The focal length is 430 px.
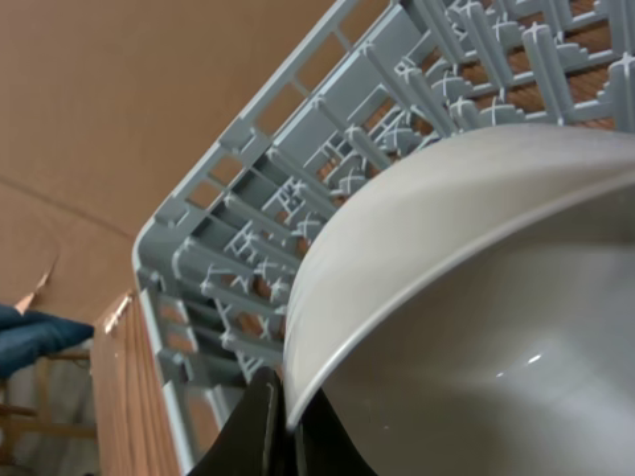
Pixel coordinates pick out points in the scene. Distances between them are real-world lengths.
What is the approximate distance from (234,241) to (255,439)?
1.254 feet

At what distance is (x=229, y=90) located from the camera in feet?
1.452

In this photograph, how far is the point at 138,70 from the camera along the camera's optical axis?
389 millimetres

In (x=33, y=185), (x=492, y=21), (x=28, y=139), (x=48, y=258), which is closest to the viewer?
(x=492, y=21)

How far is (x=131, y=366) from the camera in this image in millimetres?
503

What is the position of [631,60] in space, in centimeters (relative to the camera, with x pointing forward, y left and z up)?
(20.7, -14.4, 8.2)

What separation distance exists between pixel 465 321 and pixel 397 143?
0.237 m

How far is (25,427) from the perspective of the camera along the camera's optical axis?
1.743m

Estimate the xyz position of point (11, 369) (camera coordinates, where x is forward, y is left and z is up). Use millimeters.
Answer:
(1419, 1073, -462)

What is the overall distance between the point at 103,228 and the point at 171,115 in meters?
0.154

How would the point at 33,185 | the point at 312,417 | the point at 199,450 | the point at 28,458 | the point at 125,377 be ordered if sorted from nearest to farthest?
the point at 312,417 < the point at 199,450 < the point at 33,185 < the point at 125,377 < the point at 28,458

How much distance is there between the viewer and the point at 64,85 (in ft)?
1.207

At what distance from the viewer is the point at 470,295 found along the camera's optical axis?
0.134 metres

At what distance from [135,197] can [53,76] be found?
0.489 feet

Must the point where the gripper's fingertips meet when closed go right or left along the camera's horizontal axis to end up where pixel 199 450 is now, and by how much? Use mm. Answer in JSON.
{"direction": "left", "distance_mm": 69}

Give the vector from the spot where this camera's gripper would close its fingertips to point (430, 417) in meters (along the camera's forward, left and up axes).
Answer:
(0.036, -0.042, -0.020)

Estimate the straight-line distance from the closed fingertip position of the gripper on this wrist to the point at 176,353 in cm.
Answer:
26.0

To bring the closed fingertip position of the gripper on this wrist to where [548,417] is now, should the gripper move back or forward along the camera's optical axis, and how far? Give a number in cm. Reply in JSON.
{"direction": "forward", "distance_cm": 3.2}

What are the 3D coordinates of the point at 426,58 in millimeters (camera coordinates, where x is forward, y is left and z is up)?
(392, -97, 161)

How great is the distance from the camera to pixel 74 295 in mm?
509

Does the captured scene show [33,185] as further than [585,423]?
Yes

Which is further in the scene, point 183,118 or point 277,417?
point 183,118

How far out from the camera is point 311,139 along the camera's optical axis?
15.90 inches

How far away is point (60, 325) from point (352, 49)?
1576mm

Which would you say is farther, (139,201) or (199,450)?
(139,201)

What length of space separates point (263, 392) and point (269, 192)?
35.5cm

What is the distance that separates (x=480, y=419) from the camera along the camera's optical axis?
0.429 feet
